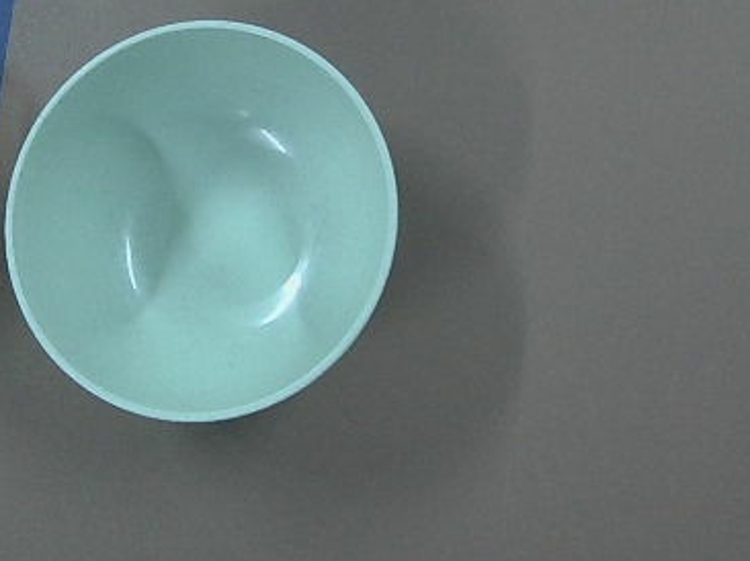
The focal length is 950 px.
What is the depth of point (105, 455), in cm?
36.7
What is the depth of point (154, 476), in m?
0.362
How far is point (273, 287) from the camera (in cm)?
36.1
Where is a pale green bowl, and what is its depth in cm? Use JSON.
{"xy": [201, 211], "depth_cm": 37.0}
